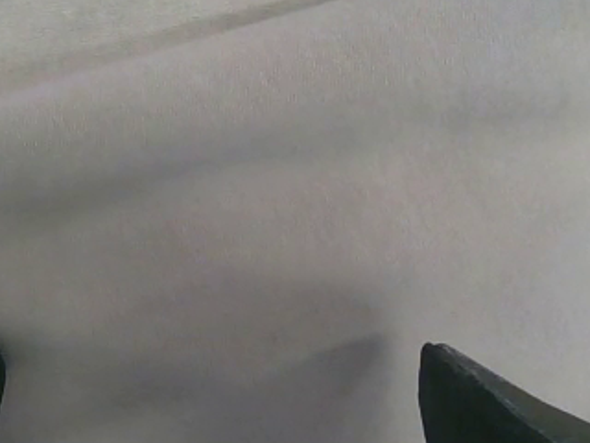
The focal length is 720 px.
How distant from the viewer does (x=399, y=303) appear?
16.6 centimetres

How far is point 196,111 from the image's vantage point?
150mm

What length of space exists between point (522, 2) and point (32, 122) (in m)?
0.11

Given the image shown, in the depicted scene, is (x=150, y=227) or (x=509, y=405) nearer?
(x=509, y=405)

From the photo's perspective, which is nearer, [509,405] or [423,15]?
[509,405]

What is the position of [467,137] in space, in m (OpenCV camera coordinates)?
(0.038, -0.019, 0.164)

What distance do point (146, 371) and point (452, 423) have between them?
0.07m

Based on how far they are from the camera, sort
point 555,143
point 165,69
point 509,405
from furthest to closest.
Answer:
point 555,143, point 165,69, point 509,405

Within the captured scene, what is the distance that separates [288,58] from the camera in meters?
0.15

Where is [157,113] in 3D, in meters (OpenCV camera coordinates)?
(-0.029, -0.022, 0.148)

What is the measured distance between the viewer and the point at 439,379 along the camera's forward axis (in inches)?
5.30

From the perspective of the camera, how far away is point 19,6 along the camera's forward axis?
0.14 metres

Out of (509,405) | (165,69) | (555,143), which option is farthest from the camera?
(555,143)

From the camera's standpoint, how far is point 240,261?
156 millimetres

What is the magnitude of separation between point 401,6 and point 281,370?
0.274ft

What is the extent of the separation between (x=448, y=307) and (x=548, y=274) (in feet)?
0.08

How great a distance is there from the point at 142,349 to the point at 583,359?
10.6 centimetres

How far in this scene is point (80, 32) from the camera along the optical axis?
143 millimetres

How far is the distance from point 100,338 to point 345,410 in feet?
0.19

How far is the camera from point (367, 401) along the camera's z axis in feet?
0.55

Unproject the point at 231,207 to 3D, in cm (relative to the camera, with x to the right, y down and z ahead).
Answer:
(-1.4, -0.3, 15.4)

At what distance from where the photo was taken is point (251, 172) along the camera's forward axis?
0.15 m
